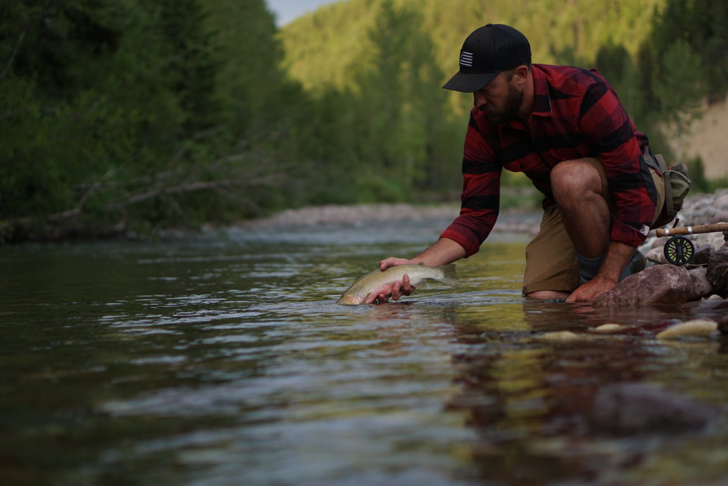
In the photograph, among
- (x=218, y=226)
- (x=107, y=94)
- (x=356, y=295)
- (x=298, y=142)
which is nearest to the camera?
(x=356, y=295)

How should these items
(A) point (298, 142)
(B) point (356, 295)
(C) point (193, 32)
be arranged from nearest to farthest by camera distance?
(B) point (356, 295) < (C) point (193, 32) < (A) point (298, 142)

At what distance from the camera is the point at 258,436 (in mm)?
1987

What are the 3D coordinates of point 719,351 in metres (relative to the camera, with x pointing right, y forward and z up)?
(1.26, 2.83, -0.38)

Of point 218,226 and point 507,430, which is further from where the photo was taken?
point 218,226

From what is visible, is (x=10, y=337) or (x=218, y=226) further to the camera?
(x=218, y=226)

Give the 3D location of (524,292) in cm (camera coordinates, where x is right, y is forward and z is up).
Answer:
(99, 495, -31)

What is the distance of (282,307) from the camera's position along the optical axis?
4.79 m

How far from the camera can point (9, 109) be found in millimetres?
12016

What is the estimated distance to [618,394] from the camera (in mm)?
1980

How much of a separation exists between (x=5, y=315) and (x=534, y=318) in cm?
298

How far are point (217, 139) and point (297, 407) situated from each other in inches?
772

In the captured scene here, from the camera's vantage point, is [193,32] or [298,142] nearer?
[193,32]

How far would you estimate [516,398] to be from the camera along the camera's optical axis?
2.26m

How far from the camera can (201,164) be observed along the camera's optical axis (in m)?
15.9

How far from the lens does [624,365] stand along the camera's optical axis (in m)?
2.62

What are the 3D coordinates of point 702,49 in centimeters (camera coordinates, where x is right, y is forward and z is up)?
(1710, 4041, 977)

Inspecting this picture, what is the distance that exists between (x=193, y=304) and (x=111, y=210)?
10.4 metres

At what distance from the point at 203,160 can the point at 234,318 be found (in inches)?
486

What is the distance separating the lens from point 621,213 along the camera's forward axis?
4293 millimetres

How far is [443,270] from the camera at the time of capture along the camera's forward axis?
439cm

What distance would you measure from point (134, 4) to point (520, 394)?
1660 centimetres

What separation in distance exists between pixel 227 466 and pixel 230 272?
21.0 feet
